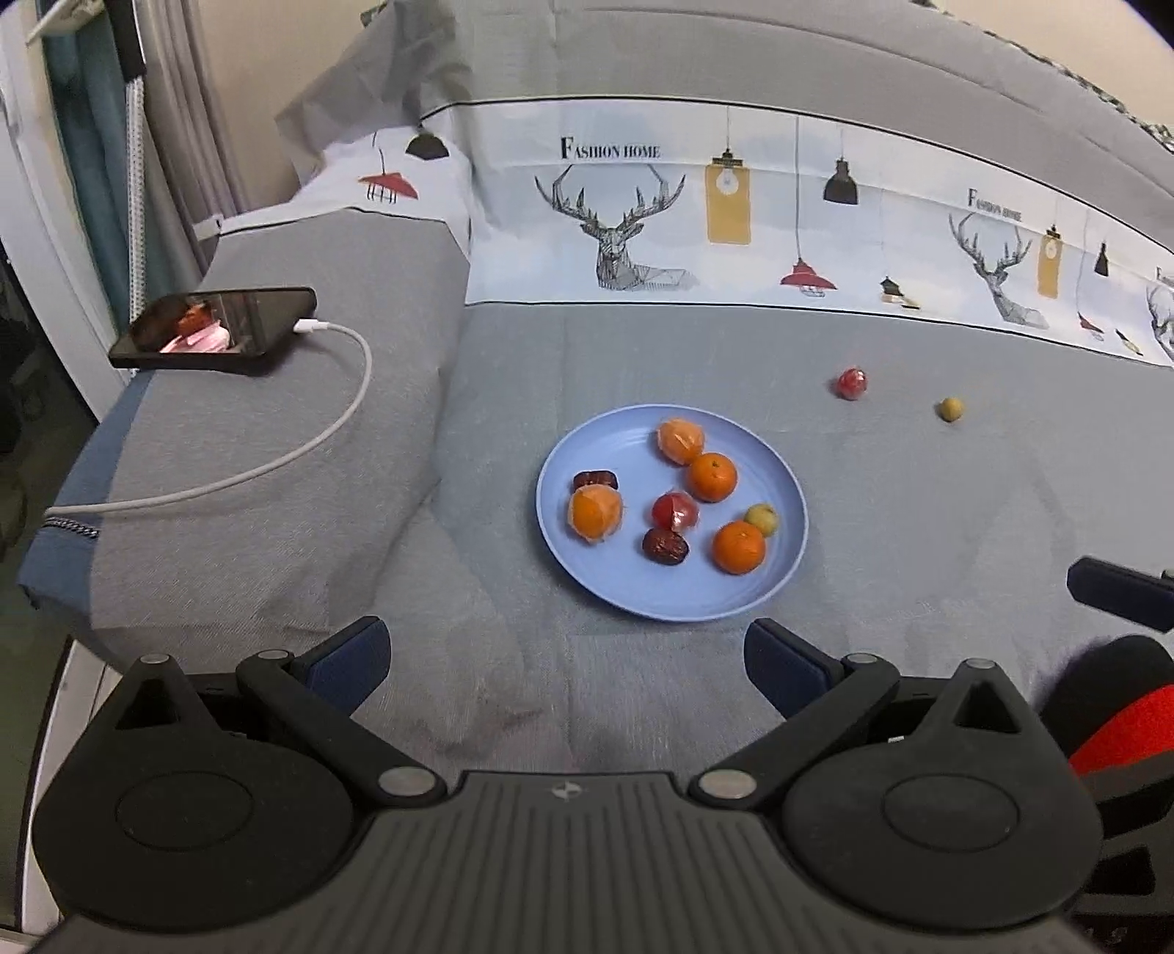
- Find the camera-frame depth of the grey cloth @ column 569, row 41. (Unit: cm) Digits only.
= 49.1
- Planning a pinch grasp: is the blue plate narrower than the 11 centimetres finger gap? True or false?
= False
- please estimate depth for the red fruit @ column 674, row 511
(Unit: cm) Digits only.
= 36.7
